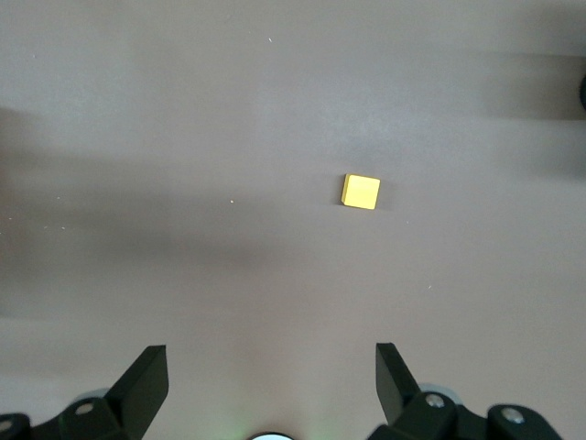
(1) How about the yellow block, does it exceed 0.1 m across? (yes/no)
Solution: No
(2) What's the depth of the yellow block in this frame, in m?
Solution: 0.572
